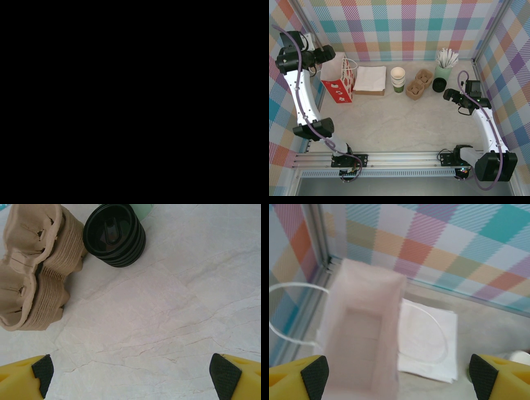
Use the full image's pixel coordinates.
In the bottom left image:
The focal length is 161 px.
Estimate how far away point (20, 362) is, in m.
0.08
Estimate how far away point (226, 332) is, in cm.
22.6
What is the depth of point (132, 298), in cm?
28.3
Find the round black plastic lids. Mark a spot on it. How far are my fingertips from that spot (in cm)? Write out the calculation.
Where the fingertips would meet: pixel (130, 362), depth ≈ 9.3 cm
Round black plastic lids: pixel (114, 234), depth ≈ 25.1 cm
Forward = object depth − fingertip depth = 25.1 − 9.3 = 15.8 cm
Right of the fingertips ≈ -2.3 cm
Down from the fingertips ≈ -14.1 cm
Total distance = √(forward² + right² + down²) = √(15.8² + (-2.3)² + (-14.1)²) = 21.3 cm
